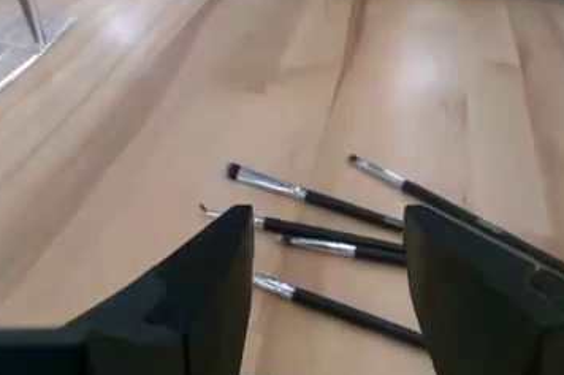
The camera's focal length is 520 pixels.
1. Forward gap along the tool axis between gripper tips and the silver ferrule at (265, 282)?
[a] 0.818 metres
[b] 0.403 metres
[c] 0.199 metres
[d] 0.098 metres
d
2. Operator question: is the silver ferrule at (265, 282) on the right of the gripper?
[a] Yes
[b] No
b
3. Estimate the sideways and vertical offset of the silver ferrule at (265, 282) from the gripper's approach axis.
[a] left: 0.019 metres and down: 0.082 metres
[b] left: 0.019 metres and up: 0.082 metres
a
